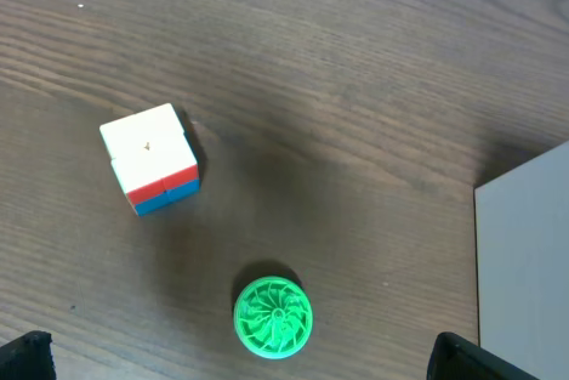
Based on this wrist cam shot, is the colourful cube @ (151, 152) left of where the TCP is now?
Yep.

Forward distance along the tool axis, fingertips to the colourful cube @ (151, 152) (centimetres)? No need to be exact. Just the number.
17

